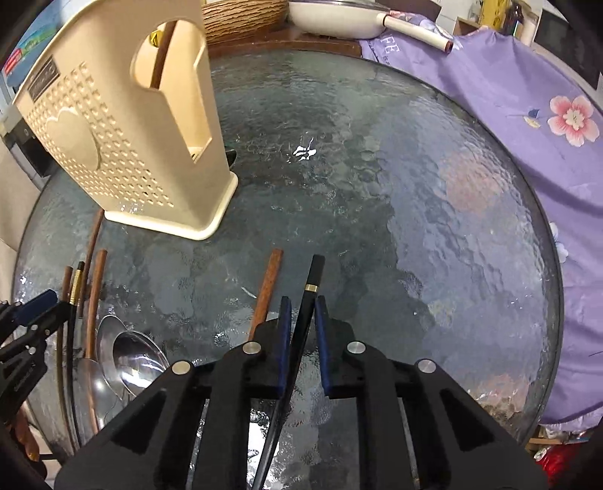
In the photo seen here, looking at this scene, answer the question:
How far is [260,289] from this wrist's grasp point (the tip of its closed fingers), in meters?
0.03

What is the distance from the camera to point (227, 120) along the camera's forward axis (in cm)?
22.6

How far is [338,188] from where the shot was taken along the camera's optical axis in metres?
0.17

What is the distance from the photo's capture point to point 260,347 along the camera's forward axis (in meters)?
0.07

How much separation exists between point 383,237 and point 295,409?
123mm

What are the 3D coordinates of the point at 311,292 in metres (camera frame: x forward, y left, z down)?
(0.132, -0.006, 0.028)

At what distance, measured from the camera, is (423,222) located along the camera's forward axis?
0.16m

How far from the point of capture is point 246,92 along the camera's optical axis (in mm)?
262

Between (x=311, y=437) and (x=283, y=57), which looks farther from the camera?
(x=283, y=57)

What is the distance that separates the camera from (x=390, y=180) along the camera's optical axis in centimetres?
18.0

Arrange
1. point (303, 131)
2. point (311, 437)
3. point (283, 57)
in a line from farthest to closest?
point (283, 57) > point (303, 131) > point (311, 437)

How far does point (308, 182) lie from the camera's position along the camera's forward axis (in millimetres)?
177

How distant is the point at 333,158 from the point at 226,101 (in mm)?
179

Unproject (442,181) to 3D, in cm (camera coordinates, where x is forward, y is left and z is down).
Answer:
(18.3, -13.2, -5.8)

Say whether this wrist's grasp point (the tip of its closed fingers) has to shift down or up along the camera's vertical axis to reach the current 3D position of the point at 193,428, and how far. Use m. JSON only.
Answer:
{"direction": "down", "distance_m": 0.017}

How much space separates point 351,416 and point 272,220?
5.37 inches

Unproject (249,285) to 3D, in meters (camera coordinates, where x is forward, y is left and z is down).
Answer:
(0.138, 0.032, 0.026)

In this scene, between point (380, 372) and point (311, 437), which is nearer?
point (380, 372)

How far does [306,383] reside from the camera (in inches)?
4.35

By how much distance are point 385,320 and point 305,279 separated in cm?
5.5

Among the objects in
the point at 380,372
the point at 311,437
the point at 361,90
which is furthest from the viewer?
the point at 361,90

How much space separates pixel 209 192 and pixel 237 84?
0.805 feet

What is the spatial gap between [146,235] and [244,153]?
0.369 feet

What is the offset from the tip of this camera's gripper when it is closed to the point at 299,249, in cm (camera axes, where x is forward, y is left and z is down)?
(2.1, 0.2, -3.3)

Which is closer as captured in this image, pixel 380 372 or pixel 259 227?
pixel 380 372

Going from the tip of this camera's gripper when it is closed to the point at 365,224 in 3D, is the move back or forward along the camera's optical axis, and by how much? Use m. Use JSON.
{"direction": "forward", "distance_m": 0.030}

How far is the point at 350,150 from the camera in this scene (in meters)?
0.20
